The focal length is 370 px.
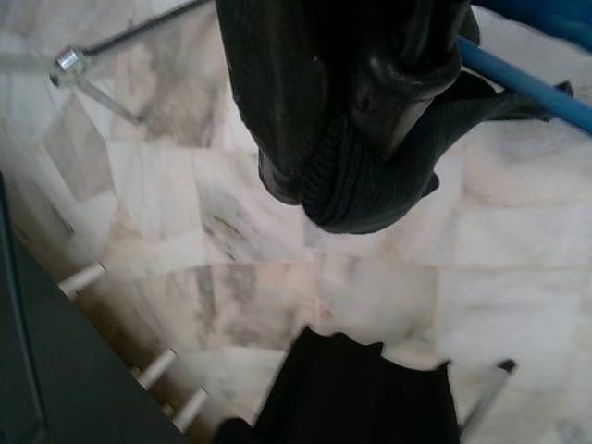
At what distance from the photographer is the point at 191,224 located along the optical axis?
1.075 meters

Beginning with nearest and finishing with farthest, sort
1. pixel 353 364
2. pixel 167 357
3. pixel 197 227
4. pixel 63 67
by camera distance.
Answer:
pixel 63 67, pixel 353 364, pixel 197 227, pixel 167 357

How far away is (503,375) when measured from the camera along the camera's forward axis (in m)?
0.888

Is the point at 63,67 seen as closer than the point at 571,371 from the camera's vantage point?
Yes

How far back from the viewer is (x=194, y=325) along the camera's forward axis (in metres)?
1.232

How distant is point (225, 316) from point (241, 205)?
0.392 meters

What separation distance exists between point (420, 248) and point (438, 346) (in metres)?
0.276

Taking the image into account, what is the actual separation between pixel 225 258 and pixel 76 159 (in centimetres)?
57.2

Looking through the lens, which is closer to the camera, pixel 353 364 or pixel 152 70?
pixel 353 364

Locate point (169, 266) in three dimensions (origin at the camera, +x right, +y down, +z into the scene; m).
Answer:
(-0.407, 0.122, 1.170)

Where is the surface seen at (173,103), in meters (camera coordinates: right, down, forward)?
(-0.320, -0.323, 0.944)

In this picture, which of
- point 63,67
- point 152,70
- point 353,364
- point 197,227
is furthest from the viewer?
point 197,227

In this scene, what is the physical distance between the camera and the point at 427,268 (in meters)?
0.877

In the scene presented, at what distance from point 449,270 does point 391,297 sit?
15.7 cm

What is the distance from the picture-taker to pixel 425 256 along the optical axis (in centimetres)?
86.9

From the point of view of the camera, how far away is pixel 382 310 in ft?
3.147

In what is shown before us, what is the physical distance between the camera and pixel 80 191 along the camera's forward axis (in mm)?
1188

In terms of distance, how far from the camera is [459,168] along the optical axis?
78.1 centimetres

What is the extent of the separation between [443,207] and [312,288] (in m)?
0.401

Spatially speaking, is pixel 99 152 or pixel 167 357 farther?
pixel 167 357

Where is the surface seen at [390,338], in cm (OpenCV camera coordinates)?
(24.8, 29.2, 98.0)

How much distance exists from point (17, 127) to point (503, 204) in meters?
1.430

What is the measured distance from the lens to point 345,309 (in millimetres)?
997
